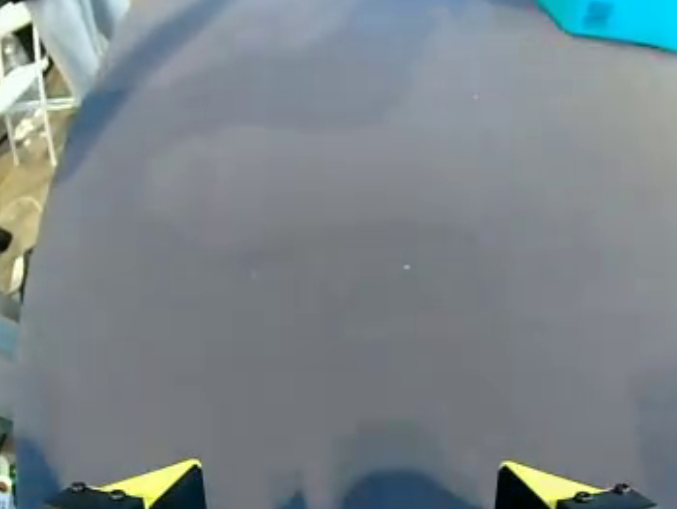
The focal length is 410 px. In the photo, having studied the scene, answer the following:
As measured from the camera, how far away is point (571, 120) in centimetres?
33.3

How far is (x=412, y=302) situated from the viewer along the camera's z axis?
266mm

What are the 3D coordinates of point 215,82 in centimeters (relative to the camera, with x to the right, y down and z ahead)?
(-13.7, -19.8, 41.6)

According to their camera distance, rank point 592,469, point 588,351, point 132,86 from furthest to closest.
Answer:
point 132,86, point 588,351, point 592,469

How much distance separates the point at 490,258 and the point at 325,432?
163 mm

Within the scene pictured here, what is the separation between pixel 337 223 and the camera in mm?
303

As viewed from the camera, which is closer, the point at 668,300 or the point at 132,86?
the point at 668,300

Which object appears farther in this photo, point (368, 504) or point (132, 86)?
point (132, 86)

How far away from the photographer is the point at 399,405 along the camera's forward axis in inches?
9.25

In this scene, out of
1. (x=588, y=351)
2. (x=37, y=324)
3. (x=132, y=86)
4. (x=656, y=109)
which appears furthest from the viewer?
(x=132, y=86)

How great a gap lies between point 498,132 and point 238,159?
0.749 ft

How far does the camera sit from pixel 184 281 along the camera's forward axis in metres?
0.297

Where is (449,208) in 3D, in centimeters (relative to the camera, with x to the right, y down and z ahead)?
(8.3, -3.6, 29.8)

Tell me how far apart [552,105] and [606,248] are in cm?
16.2

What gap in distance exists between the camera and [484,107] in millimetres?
347

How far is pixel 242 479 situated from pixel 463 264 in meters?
0.207

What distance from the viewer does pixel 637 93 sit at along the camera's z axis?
352 mm

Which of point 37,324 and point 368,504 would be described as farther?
point 37,324

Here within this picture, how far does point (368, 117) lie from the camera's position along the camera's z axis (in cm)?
35.4

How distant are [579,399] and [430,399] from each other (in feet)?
0.335

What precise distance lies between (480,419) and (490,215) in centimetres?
14.9

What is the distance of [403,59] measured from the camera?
15.51 inches

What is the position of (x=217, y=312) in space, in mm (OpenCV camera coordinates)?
(-87, 40, 281)
